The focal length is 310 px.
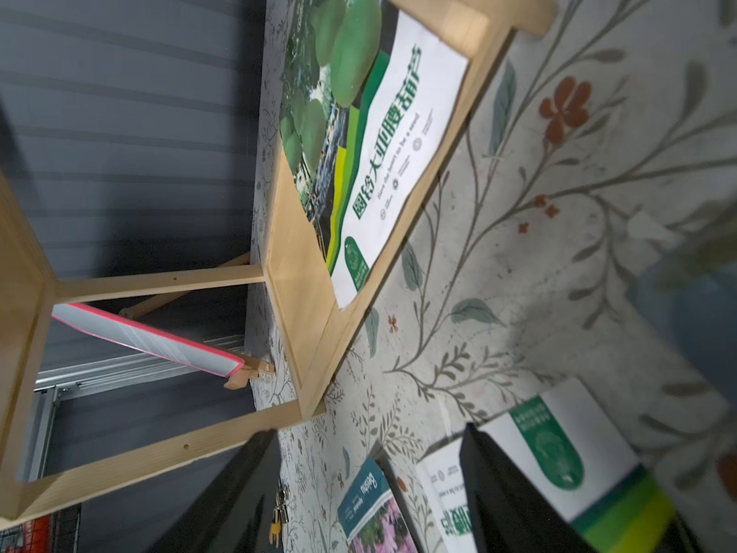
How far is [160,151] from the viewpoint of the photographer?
45.4 cm

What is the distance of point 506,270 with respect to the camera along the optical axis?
0.378ft

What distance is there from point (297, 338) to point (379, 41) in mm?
232

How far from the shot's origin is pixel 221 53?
404mm

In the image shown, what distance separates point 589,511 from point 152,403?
2.667ft

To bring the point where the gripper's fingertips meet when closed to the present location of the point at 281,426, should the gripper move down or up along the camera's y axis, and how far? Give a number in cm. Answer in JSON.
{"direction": "down", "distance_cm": 7.4}

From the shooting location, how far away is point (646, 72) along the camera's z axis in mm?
75

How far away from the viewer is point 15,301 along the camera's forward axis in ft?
0.76

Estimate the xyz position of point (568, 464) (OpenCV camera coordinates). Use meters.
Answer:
(0.065, 0.057, 0.101)

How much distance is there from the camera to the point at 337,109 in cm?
16.2

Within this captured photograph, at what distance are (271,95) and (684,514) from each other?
0.43 meters

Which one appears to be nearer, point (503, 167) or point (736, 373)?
point (736, 373)

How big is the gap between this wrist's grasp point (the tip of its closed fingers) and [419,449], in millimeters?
91

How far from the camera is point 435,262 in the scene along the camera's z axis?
0.489ft

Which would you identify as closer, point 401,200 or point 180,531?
point 180,531

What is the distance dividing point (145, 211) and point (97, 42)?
0.22m

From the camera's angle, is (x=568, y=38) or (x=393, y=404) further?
(x=393, y=404)

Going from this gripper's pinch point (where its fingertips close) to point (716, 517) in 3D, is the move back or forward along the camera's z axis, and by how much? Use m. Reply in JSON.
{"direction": "back", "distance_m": 0.024}

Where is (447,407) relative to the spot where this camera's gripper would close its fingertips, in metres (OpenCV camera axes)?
(0.036, 0.010, 0.054)

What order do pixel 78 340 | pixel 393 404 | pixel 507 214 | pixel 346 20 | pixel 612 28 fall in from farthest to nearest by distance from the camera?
1. pixel 78 340
2. pixel 393 404
3. pixel 346 20
4. pixel 507 214
5. pixel 612 28

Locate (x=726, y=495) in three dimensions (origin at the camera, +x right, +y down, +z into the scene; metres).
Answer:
(0.081, 0.046, 0.070)

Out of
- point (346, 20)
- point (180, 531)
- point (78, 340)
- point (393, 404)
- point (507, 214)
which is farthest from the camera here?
point (78, 340)

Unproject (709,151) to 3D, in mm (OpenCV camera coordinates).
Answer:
(76, -26, 67)

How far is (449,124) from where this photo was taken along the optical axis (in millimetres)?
105

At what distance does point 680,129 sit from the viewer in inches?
2.79

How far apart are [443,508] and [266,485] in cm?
11.5

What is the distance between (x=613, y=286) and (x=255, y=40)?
488mm
